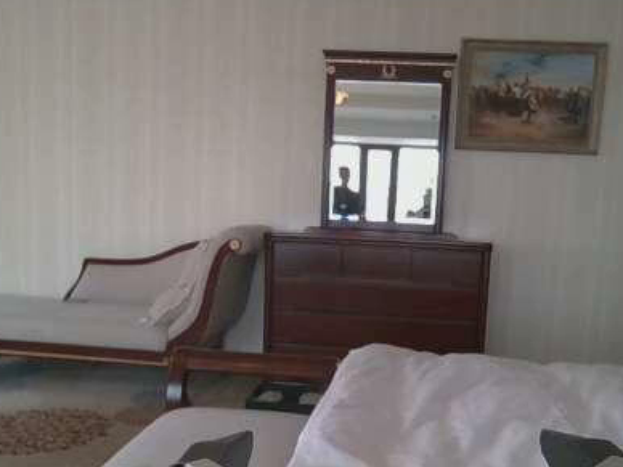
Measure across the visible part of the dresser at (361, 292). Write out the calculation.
Actual size ≈ 111.9 cm
Endpoints: (267, 292), (487, 292)
Size in pixels = 487 − 267 = 220 px
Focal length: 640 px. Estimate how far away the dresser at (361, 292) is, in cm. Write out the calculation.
Distance from the camera = focal length × actual size ÷ size in pixels = 640 × 111.9 ÷ 220 = 325.5 cm
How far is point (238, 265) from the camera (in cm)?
320.7
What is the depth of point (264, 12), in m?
3.52
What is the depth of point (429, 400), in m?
1.32
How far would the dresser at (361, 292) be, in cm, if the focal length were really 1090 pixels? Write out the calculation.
Distance from the camera = focal length × actual size ÷ size in pixels = 1090 × 111.9 ÷ 220 = 554.4 cm
